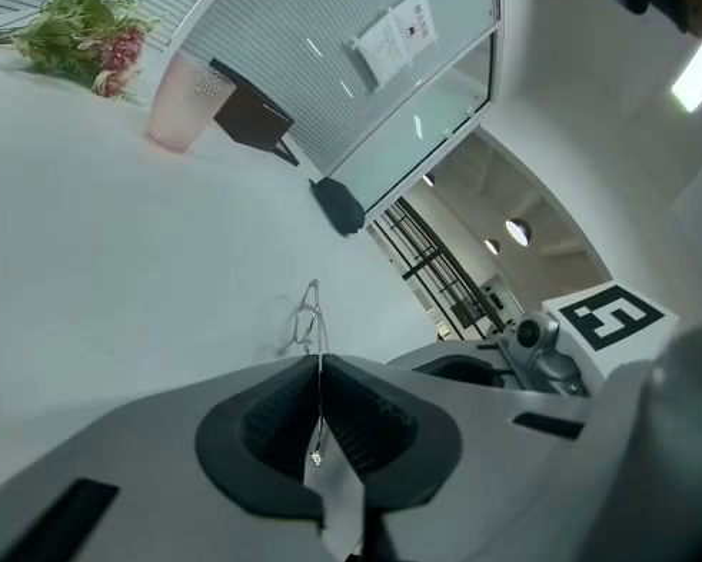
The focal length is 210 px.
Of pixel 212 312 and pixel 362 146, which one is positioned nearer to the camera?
pixel 212 312

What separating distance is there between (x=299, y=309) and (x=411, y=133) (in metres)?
1.805

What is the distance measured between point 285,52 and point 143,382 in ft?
3.283

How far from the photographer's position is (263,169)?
33.2 cm

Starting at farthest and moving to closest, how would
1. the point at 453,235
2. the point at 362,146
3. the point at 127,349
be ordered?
the point at 453,235, the point at 362,146, the point at 127,349

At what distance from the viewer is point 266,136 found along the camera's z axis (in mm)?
361

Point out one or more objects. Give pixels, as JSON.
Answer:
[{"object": "glasses", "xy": [309, 315]}]

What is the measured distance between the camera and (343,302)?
268 millimetres

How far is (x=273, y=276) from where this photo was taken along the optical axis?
0.629 feet

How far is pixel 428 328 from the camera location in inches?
20.31

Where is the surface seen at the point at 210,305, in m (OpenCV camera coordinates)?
(-0.091, 0.018, 0.124)

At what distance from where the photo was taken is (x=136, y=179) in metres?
0.111

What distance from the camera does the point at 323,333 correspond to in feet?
0.664

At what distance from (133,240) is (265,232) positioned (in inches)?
5.49

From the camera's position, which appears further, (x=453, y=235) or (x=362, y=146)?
(x=453, y=235)

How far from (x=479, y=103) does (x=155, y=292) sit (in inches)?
105.52

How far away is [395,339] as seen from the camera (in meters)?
0.322

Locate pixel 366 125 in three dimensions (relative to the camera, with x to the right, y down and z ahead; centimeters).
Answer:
(12.0, -91.6, 108.7)
